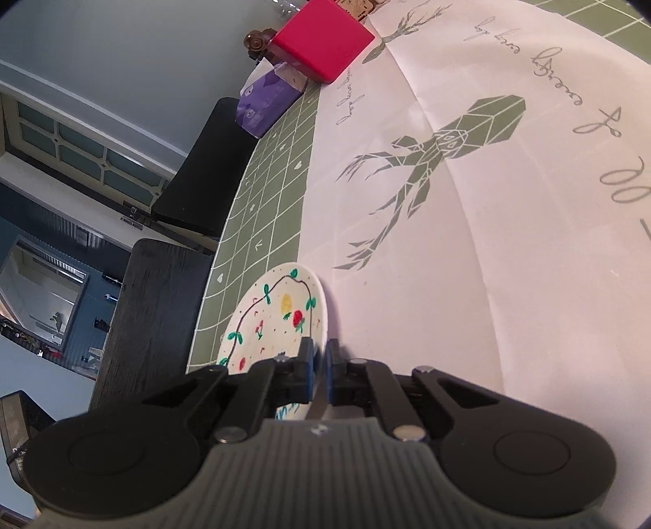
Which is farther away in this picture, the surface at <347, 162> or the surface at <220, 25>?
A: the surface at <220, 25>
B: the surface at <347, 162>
A: the surface at <220, 25>
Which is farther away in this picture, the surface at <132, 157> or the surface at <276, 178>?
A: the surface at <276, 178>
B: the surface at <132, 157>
B: the surface at <132, 157>
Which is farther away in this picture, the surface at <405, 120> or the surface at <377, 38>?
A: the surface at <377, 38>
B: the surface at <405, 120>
A: the surface at <377, 38>
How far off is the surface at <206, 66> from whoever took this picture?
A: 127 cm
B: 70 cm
B: 70 cm
